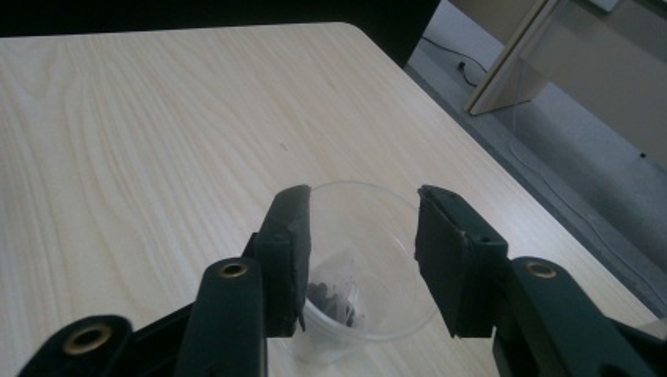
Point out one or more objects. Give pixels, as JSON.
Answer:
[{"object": "clear plastic cup", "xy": [362, 242]}]

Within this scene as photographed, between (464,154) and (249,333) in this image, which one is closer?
(249,333)

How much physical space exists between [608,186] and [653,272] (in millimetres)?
419

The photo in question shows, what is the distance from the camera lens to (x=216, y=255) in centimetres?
21.8

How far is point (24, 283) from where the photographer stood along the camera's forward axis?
0.182 meters

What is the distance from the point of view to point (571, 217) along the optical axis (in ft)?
4.506

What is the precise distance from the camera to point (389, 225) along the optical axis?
16.5cm

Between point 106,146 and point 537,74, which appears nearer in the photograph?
point 106,146

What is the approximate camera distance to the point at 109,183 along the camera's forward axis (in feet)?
0.752

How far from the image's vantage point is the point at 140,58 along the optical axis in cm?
31.4

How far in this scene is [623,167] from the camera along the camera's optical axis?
167.4 centimetres

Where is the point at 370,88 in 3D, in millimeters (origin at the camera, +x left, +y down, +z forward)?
(-43, -113, 381)

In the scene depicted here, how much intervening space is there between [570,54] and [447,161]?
1.223 m

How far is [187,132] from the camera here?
0.274 meters

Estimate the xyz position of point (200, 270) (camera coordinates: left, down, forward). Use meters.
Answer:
(0.081, 0.050, 0.209)

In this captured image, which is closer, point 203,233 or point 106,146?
point 203,233

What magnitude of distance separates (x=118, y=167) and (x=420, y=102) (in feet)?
1.000

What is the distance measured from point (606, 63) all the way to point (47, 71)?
1475mm
